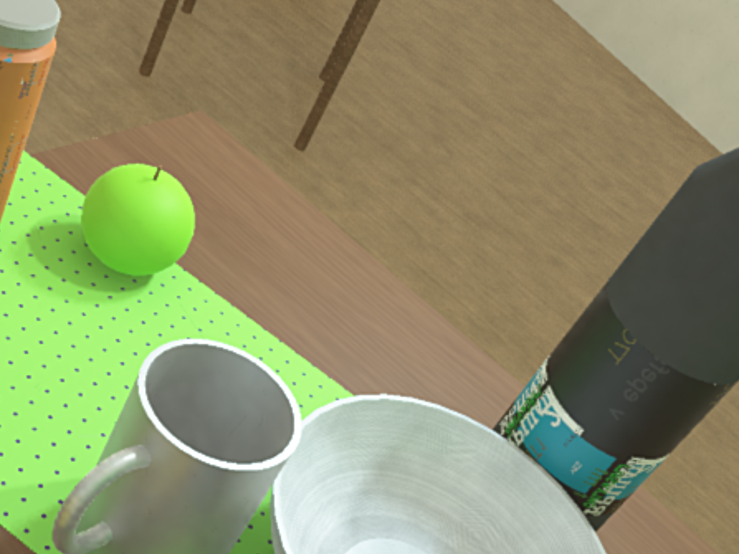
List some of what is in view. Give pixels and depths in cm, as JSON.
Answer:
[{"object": "bottle", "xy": [700, 300], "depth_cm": 57.4}]

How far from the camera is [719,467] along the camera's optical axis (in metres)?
2.351

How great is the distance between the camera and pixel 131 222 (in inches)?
25.92

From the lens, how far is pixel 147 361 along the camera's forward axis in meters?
0.501

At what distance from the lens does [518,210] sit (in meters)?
2.811

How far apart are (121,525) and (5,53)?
0.249m

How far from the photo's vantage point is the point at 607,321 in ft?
2.015

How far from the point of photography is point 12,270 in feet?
2.150

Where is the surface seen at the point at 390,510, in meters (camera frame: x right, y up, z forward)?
(0.012, -0.132, 0.636)

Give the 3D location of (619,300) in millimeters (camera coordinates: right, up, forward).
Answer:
(132, -13, 609)

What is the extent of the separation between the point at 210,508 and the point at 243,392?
71mm

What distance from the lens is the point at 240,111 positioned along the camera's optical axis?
8.424 ft

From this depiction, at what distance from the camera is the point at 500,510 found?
0.647 m

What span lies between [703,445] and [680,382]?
6.192 feet
